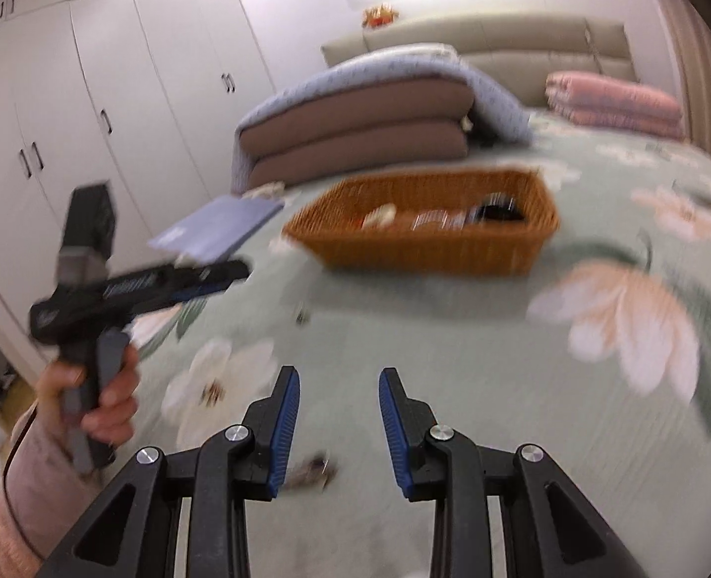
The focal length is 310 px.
The z-distance from the camera to the spot at pixel (278, 289) is 0.366 metres.
The spot at pixel (551, 293) appears at a camera distance of 0.233 metres.
The spot at pixel (584, 201) has a depth from the camera of 0.346 metres.
In this image, the depth of the spot at pixel (557, 203) is roughly 0.361 metres.
From the camera, the spot at pixel (543, 153) is more distant than the spot at pixel (432, 467) by 0.508 metres.
The spot at pixel (296, 289) sits 0.351 metres from the camera.
